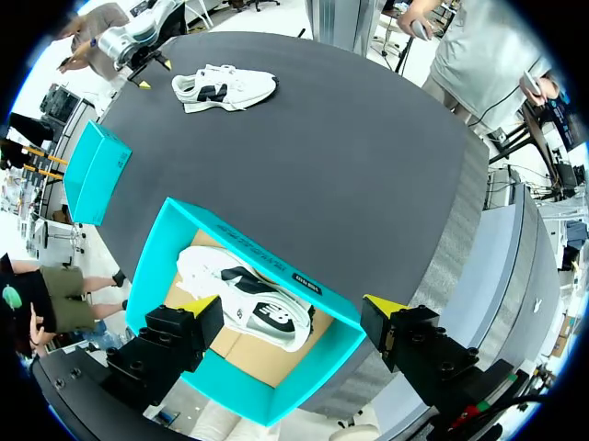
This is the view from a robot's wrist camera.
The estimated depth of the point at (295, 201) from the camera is 39.5 centimeters.
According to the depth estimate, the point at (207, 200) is 41.1 centimeters from the camera.
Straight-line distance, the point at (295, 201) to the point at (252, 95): 28.7 centimeters.
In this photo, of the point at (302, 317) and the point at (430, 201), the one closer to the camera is the point at (302, 317).
